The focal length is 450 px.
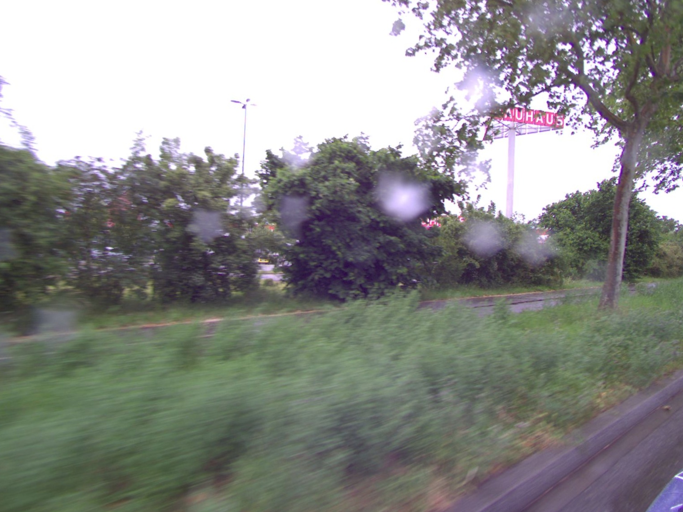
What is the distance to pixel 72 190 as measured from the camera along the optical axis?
8.92 metres

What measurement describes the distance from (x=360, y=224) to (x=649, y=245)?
24622mm

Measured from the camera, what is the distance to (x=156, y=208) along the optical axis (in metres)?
10.0

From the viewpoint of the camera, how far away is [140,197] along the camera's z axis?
1067cm

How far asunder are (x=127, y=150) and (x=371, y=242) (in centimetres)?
696

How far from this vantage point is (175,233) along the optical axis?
32.8 feet

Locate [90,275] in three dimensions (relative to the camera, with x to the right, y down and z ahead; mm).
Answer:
(-5735, 420, 10058)

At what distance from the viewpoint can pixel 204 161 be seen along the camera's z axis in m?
10.6

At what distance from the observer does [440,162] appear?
44.5 feet

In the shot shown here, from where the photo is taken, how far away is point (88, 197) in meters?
9.88

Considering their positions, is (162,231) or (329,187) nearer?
(162,231)

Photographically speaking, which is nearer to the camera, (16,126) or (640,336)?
(640,336)

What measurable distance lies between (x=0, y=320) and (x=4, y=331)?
54 cm

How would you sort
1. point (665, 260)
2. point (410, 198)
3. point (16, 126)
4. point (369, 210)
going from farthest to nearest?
1. point (665, 260)
2. point (410, 198)
3. point (369, 210)
4. point (16, 126)

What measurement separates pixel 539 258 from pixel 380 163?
1220 cm

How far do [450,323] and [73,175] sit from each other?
767 cm

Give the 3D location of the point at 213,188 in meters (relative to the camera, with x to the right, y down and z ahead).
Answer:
(-3.03, -1.53, 10.46)

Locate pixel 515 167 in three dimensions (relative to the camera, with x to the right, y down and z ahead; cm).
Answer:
(2310, -1124, 5962)

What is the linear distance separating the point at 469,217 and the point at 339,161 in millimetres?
8641

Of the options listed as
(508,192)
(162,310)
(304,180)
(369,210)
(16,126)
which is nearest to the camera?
(16,126)

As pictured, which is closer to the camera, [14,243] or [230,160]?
[14,243]

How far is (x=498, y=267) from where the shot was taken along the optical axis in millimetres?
21868

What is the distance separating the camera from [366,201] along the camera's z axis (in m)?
13.5
